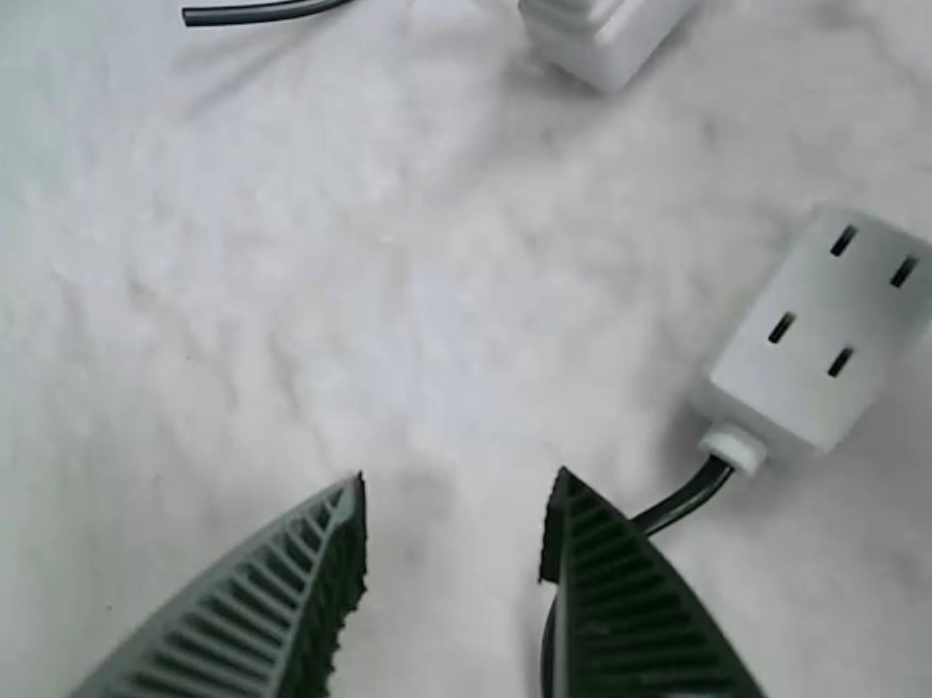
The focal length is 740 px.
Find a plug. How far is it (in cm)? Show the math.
Position in the image: (813, 350)
Endpoints: (732, 463), (899, 229)
Size in the image = √((899 - 732)² + (463 - 229)²) = 287 px
Physical size ≈ 5.4 cm
Distance from the camera = focal length · physical size / size in the image = 740 · 5.4 / 287 = 13.9 cm
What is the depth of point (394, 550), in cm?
16.7
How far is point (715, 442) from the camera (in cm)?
14.5
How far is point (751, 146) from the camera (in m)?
0.171
